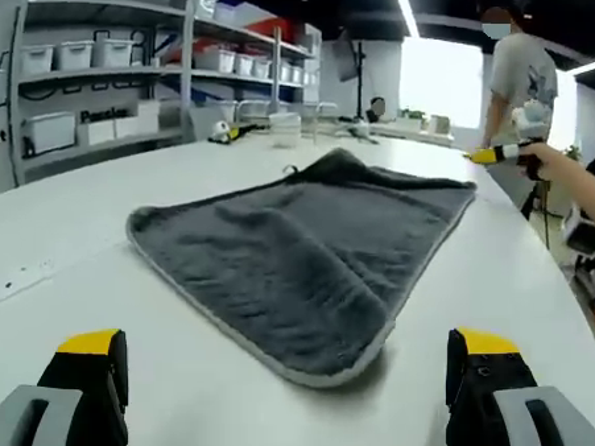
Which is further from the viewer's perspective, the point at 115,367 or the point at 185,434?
the point at 185,434

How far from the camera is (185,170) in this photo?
0.656 metres

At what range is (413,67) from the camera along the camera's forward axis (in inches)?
200.58

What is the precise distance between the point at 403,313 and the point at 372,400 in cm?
9.6

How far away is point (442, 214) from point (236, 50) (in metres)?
3.906

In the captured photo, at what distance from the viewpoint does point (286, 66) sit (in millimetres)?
3538

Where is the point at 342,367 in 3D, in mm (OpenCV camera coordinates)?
(27, 86, 149)

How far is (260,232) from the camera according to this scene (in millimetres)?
324

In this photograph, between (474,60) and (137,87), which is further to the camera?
(474,60)

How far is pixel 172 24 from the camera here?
2.058 metres

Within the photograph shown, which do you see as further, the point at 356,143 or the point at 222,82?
the point at 222,82

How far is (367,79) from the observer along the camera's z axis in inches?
220.74

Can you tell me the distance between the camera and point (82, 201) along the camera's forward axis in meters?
0.430

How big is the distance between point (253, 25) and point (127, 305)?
4.561 metres

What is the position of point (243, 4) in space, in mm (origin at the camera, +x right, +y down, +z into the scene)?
(-763, -3214, 3156)

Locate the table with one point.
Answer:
(16, 331)

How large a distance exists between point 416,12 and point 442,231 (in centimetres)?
547.2

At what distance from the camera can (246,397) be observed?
5.78 inches
